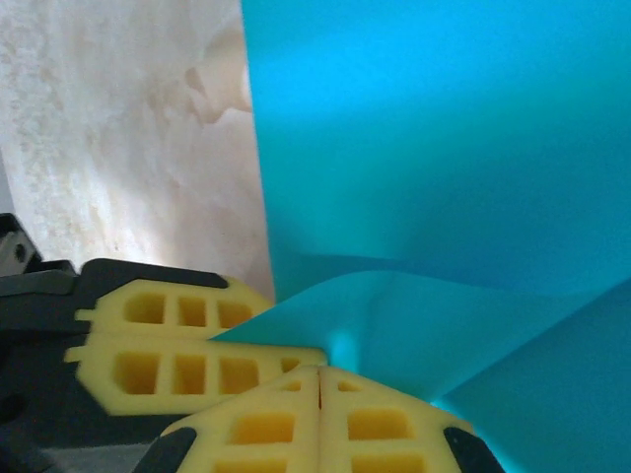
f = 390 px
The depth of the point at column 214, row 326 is 4.2 inches.
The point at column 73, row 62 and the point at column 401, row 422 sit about 10.3 inches from each other.
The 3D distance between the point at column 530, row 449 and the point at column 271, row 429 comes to 2.0 inches.
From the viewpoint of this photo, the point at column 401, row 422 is 2.7 inches away.
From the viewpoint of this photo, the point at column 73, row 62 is 8.9 inches away.
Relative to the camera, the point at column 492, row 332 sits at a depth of 2.9 inches.
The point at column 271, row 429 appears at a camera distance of 2.8 inches.
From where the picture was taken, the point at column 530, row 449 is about 3.0 inches away.
